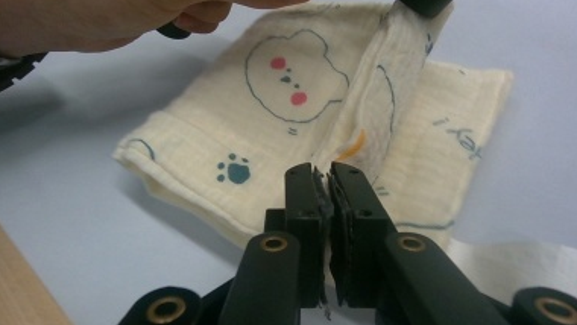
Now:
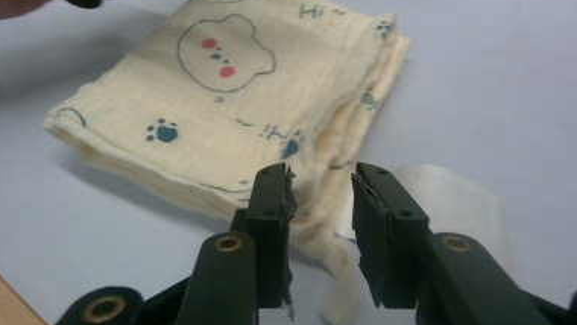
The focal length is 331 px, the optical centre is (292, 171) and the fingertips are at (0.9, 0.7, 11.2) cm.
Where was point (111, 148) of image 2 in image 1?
[180, 186]
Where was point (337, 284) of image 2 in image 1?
out of view
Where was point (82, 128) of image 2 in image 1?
[151, 161]
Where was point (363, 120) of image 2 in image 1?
[464, 170]
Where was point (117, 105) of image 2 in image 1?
[186, 137]
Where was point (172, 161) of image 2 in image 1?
[244, 208]
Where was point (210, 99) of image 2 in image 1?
[282, 131]
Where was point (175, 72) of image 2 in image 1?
[244, 97]
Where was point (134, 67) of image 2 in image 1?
[202, 92]
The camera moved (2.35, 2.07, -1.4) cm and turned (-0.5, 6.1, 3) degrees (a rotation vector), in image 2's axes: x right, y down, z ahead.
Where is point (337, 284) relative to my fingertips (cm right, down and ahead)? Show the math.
Same point in image 1: out of view, so can't triangulate
Depth by eye ≈ 13.1 cm
Right of the camera = (x - centre x) * depth / focal length = (337 - 292) * 13.1 / 331 = 1.8 cm
Down from the camera = (y - centre y) * depth / focal length = (284 - 171) * 13.1 / 331 = 4.5 cm
From the fingertips = (right, down, depth) - fingertips = (1.8, 4.5, 13.1) - (0.9, 0.7, 11.2) = (0.9, 3.8, 1.9) cm
Between the fingers? no
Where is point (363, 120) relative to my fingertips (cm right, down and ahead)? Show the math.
Same point in image 1: (464, 170)
Lens distortion: small
Corrected for the turn = (464, 170) rotated by (0.5, -6.1, -3) degrees = (421, 160)
Disparity in x = 421 - 363 = 58 px
Pixels from centre = 421 - 292 = 129 px
Depth = (focal length * move right - pixels from centre * move ahead) / disparity = (331 * 2.35 - 129 * (-1.4)) / 58 = (777.85 - (-180.6)) / 58 = 958.45 / 58 = 16.5 cm
Right of the camera = (x - centre x) * depth / focal length = (363 - 292) * 16.5 / 331 = 3.5 cm
Down from the camera = (y - centre y) * depth / focal length = (120 - 171) * 16.5 / 331 = -2.5 cm
From the fingertips = (right, down, depth) - fingertips = (3.5, -2.5, 16.5) - (0.9, 0.7, 11.2) = (2.6, -3.2, 5.3) cm
Between the fingers? no
